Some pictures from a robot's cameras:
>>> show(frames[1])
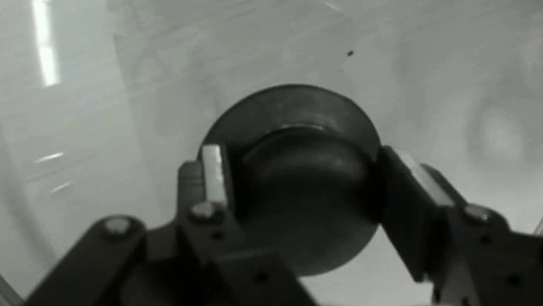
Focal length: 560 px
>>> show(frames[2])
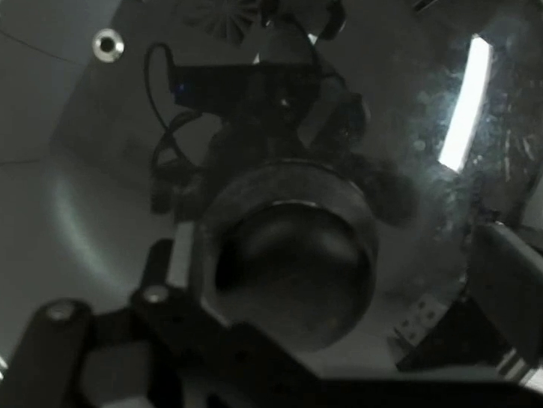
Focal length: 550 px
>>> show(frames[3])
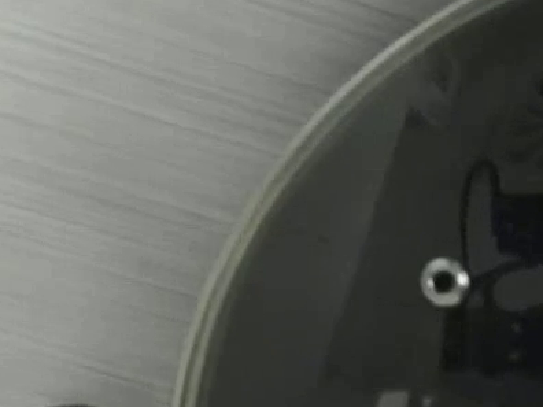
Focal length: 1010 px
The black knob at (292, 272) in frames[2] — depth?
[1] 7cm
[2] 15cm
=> 2
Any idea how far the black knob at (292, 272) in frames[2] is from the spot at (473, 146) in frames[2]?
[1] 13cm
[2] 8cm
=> 2
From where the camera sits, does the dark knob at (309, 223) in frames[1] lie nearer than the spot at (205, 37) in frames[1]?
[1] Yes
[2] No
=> 1
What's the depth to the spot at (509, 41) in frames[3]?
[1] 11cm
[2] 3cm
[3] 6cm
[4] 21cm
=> 4
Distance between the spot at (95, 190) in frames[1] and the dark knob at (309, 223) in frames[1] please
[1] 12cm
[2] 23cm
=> 2
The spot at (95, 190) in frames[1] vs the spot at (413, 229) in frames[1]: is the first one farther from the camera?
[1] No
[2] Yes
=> 2
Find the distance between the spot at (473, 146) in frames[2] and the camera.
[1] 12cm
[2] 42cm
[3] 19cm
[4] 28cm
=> 3
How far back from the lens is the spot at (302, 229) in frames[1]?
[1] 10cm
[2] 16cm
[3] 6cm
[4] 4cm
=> 2
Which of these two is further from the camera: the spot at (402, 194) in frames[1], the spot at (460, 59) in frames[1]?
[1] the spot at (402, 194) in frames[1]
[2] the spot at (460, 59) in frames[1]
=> 2
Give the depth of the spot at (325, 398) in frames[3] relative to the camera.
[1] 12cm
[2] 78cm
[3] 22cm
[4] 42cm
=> 3
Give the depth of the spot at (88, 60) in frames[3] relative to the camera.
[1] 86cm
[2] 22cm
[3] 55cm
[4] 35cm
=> 4
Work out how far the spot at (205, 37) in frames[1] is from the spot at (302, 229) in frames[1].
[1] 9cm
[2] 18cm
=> 2
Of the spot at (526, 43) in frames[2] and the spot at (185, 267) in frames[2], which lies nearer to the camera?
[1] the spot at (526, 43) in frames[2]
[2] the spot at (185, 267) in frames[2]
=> 2
